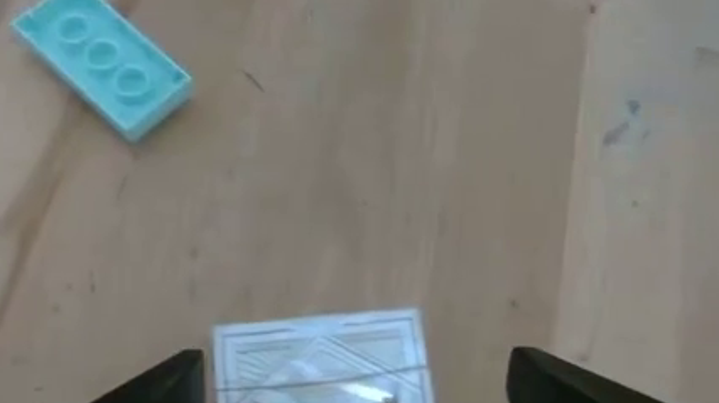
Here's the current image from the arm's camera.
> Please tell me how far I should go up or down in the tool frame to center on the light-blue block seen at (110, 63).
Up: 0.059 metres.
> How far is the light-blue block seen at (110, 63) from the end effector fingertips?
0.156 metres.
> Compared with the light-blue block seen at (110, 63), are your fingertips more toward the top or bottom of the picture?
Bottom.
